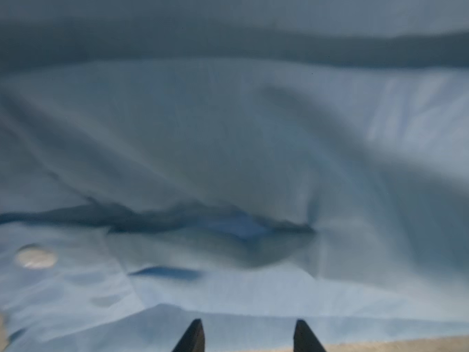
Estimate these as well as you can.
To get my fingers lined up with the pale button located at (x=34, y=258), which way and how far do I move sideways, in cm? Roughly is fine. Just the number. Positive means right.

-10

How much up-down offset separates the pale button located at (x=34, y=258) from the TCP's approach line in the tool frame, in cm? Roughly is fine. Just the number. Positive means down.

-1

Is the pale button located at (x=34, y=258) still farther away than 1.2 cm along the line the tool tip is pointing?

Yes.

